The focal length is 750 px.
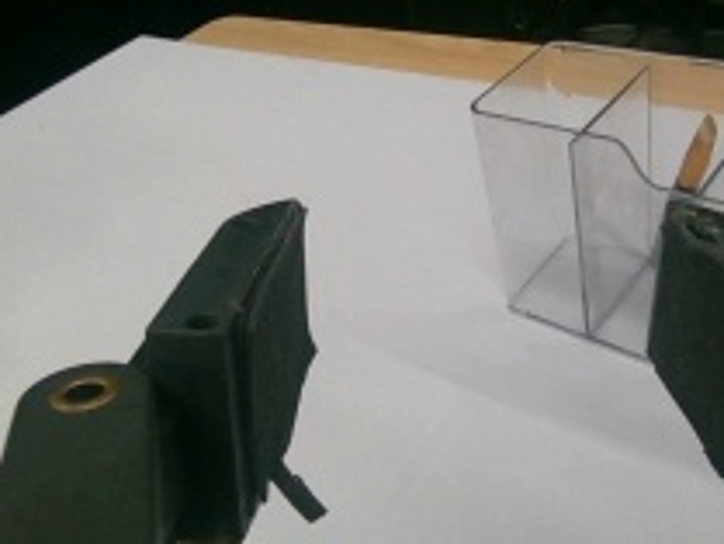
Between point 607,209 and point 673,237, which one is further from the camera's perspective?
point 607,209

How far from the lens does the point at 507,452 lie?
10.85 inches

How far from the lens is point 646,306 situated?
10.60 inches

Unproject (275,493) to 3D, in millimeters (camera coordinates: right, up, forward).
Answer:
(-32, -83, 288)

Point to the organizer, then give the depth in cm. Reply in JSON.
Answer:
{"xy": [590, 192], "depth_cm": 25.3}

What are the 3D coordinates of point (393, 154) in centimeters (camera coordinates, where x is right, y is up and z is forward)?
(2.0, 7.2, 45.7)

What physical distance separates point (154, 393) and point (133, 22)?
1508mm

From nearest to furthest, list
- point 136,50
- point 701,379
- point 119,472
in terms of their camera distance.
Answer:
point 119,472
point 701,379
point 136,50

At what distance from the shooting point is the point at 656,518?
24.1cm

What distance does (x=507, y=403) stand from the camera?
0.292 m

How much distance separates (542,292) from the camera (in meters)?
0.307

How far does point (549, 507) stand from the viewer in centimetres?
25.5

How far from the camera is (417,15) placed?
161.0 centimetres

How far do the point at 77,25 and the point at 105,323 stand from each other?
44.44 inches

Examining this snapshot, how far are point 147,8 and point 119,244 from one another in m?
1.151

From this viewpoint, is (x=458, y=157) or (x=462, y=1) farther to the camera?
(x=462, y=1)

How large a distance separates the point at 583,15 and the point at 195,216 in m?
1.768

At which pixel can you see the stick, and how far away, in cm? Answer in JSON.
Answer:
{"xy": [694, 150], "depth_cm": 20.9}

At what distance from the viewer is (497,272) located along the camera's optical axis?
35.1 cm
